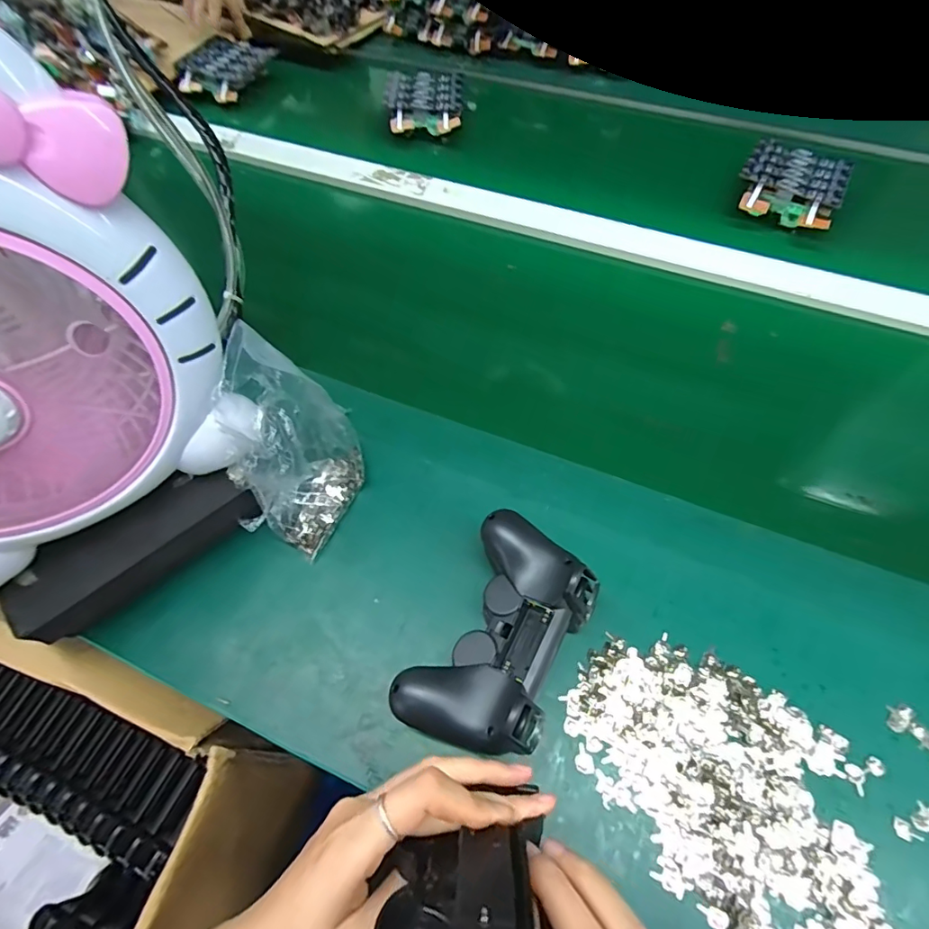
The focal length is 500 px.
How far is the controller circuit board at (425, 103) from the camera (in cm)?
75.8
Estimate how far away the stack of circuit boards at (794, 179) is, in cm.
63.5
